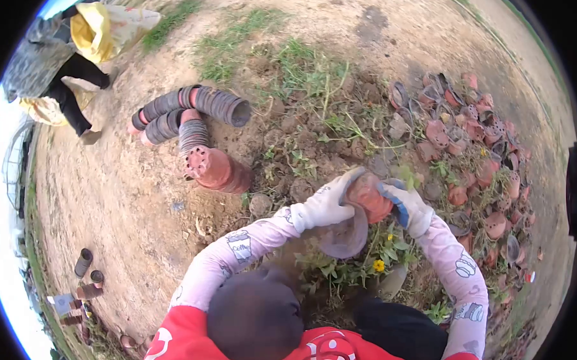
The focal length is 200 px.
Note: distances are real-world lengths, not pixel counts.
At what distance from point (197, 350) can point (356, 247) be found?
1.120ft

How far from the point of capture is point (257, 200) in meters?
0.575

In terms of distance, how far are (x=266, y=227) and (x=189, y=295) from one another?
0.592 ft

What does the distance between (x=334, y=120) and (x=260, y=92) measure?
316 mm

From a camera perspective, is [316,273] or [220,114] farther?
[220,114]

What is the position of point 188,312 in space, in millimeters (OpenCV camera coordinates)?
(-116, 154, 169)

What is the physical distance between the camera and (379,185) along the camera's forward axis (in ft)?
1.086

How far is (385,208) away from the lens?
0.339 meters

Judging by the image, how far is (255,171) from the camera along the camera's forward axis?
628 mm

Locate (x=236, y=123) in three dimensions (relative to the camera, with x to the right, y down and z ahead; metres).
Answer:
(-0.175, -0.194, 0.639)

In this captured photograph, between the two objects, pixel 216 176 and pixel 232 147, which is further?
pixel 232 147

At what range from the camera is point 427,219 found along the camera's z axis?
0.901 feet

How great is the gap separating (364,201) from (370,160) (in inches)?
8.83

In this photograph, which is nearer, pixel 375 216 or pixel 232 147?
pixel 375 216

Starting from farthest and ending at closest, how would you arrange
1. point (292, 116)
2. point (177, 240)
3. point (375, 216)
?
1. point (177, 240)
2. point (292, 116)
3. point (375, 216)

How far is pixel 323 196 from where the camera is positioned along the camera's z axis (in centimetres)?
36.1

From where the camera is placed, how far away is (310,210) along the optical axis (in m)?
0.351

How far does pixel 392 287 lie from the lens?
0.474 meters

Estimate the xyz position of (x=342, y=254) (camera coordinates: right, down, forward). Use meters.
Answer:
(0.108, 0.147, 0.362)

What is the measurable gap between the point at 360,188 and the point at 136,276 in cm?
103.3

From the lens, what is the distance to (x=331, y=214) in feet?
1.144

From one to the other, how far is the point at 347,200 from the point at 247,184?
326mm

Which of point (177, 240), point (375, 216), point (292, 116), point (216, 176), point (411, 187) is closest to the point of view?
point (411, 187)
